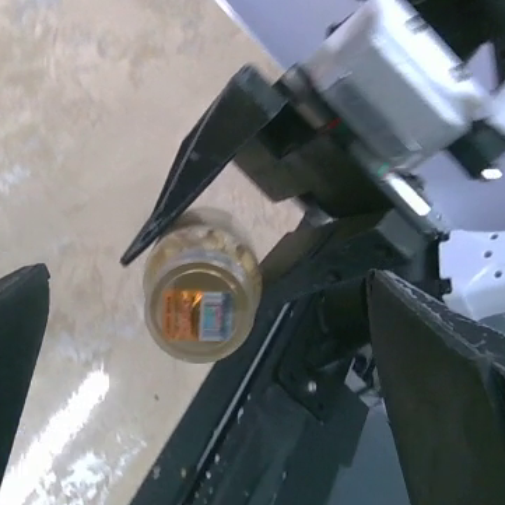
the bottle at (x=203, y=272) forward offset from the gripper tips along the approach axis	2.8 cm
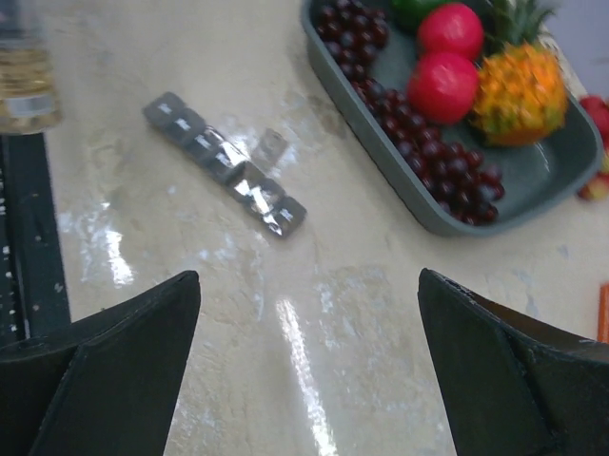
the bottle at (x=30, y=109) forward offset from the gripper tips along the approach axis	10.3 cm
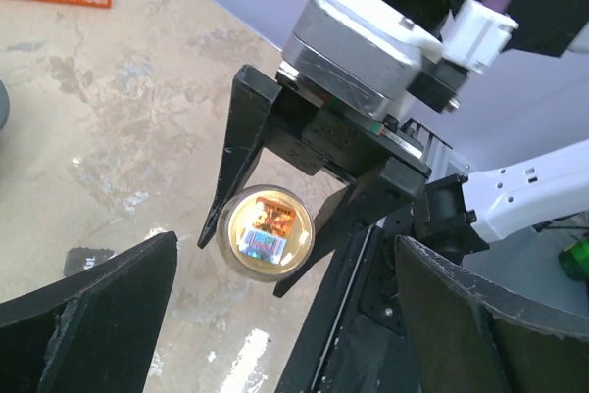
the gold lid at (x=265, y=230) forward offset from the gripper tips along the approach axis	1.4 cm
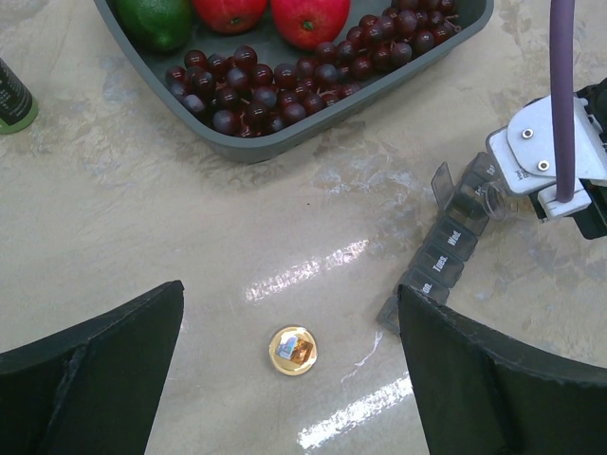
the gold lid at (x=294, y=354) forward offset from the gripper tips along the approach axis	3.8 cm
